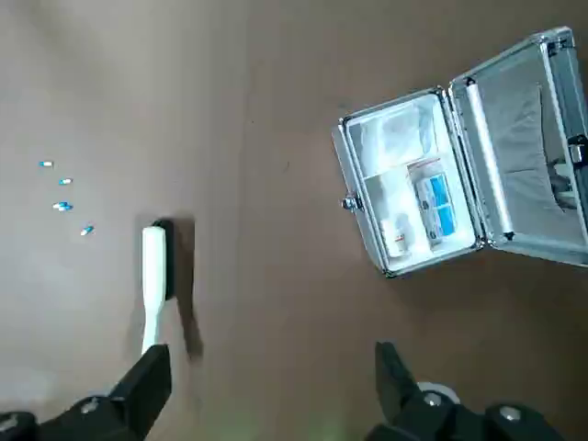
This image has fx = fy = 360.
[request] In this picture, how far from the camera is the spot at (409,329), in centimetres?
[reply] 66.6 centimetres
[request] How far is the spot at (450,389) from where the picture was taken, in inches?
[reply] 26.8 inches
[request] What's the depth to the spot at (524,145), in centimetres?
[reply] 43.5 centimetres
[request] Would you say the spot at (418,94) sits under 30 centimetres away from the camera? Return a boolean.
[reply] false
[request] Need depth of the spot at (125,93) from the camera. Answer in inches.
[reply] 24.1 inches
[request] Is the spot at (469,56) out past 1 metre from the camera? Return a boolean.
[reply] false
